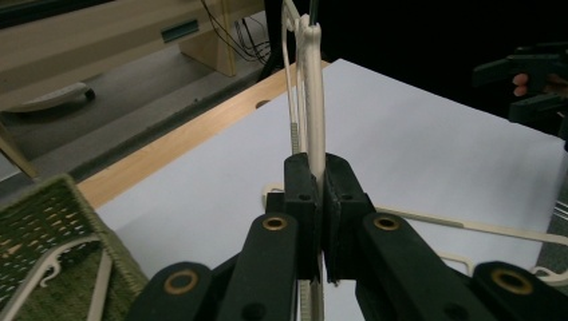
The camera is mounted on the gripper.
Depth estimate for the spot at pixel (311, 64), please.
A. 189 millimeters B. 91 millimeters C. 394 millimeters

B. 91 millimeters

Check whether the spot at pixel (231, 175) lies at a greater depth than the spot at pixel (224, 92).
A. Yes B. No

B. No

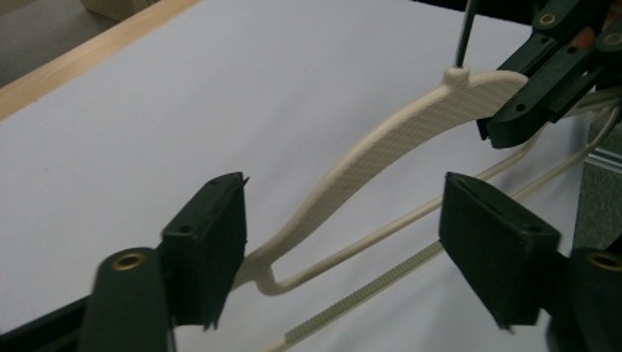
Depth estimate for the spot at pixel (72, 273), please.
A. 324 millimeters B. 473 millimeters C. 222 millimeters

C. 222 millimeters

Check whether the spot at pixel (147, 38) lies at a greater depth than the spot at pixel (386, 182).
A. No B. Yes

B. Yes

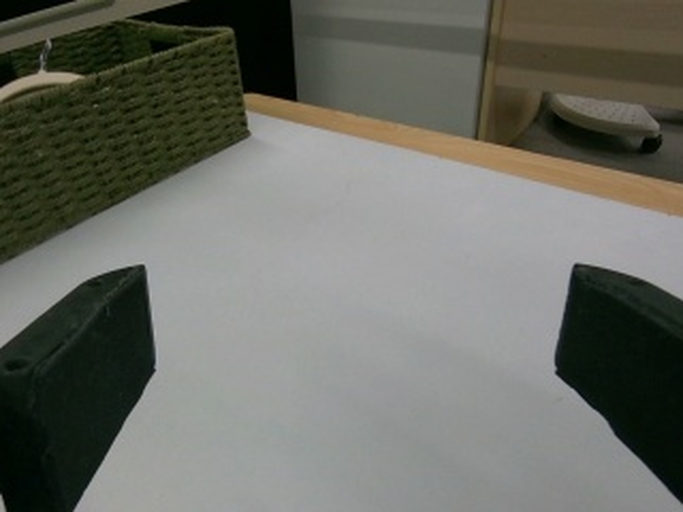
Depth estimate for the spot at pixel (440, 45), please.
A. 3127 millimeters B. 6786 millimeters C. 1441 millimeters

C. 1441 millimeters

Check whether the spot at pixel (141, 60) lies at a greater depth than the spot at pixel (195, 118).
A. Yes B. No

B. No

